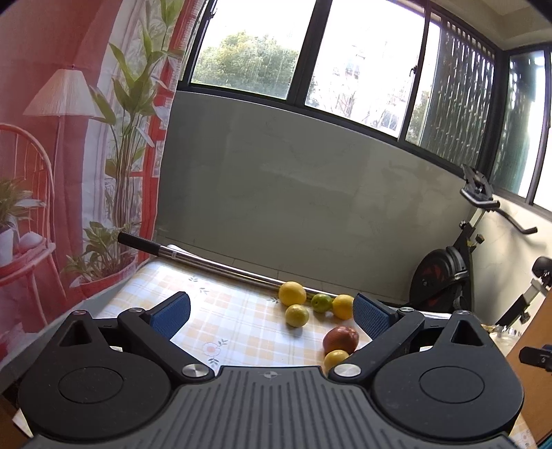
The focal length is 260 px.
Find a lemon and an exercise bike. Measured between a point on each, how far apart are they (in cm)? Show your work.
Lemon: at (292, 293), depth ≈ 54.6 cm
Exercise bike: at (441, 286), depth ≈ 118.9 cm
Offset in the image plane ≈ 91.7 cm
Depth offset = 118.9 - 54.6 = 64.3 cm
Total distance = √(offset in the image plane² + depth offset²) = √(91.7² + 64.3²) = 112.0 cm
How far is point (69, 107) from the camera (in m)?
0.450
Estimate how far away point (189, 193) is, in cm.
159.6
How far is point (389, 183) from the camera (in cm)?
145.7
